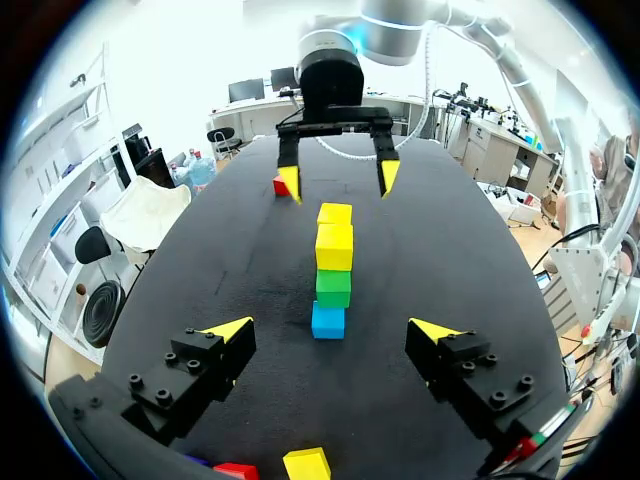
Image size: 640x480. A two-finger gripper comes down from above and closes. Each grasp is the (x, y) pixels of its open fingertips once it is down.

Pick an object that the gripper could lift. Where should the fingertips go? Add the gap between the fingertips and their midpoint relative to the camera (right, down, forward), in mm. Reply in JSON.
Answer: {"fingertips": [[307, 264], [362, 266]], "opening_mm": 53, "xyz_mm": [5, 20, 199]}

